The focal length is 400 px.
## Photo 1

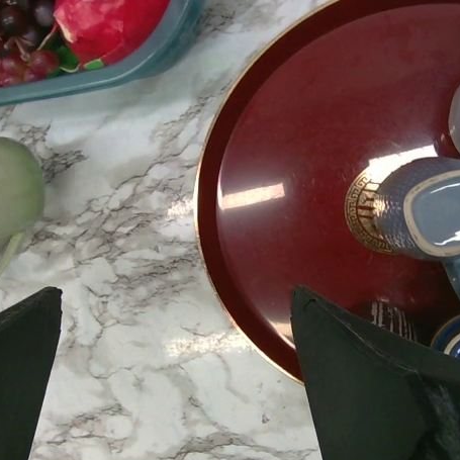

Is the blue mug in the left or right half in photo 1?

right

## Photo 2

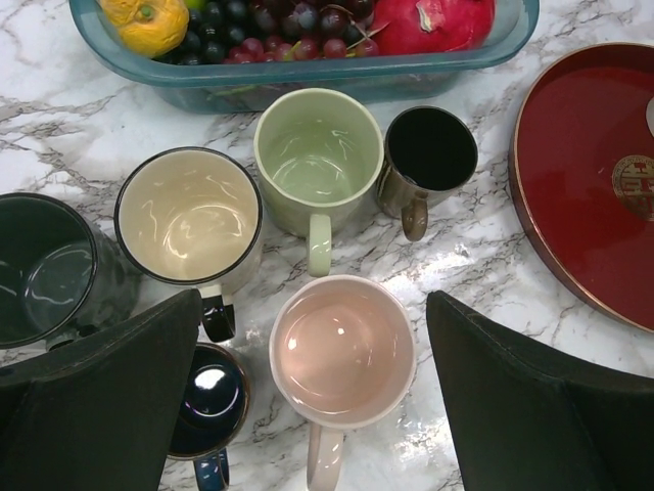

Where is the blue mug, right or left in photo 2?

left

